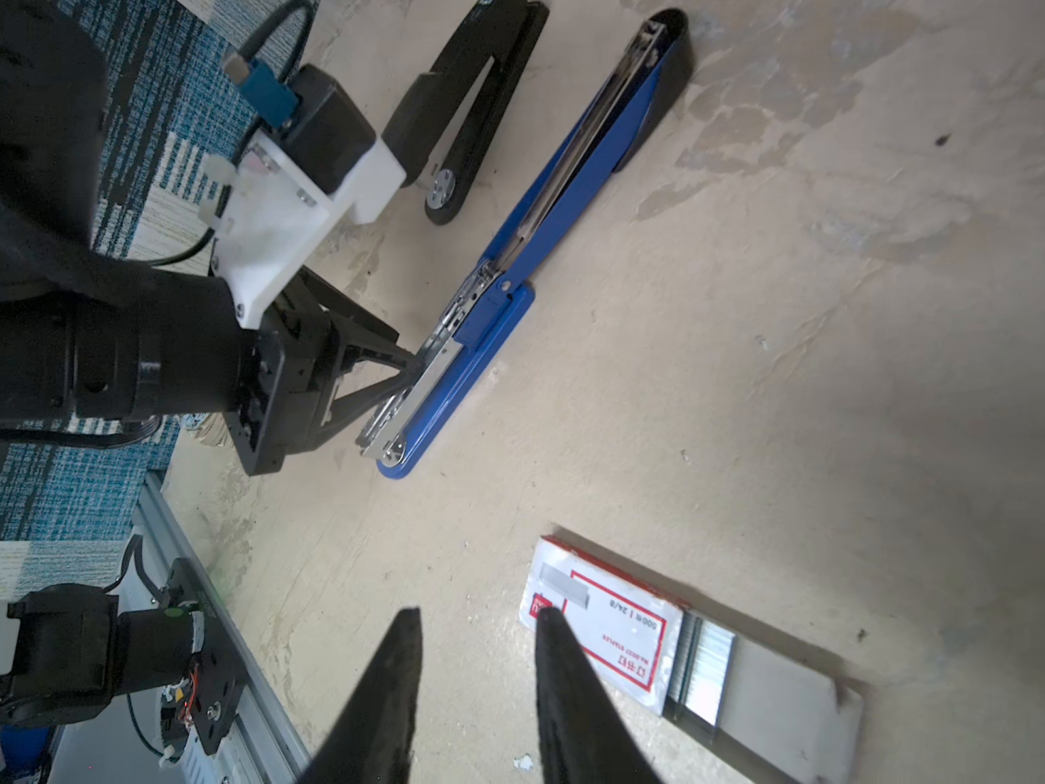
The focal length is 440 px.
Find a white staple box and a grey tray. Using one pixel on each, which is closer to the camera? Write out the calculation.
White staple box: at (597, 635), depth ≈ 18.5 cm
Grey tray: at (787, 707), depth ≈ 15.0 cm
Comparison: 15.0 < 18.5
Closer: grey tray
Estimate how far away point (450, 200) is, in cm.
31.5
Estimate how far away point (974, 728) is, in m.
0.126
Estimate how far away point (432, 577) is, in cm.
26.4
